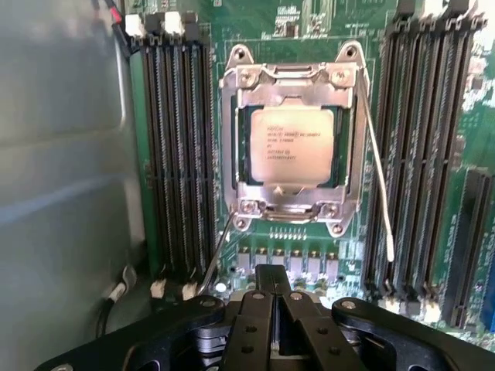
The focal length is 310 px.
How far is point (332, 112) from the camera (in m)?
0.15
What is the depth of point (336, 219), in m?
0.17
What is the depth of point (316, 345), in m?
0.07
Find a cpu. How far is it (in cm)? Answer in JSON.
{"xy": [289, 144], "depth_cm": 15.9}
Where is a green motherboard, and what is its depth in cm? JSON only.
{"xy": [298, 23], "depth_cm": 15.1}
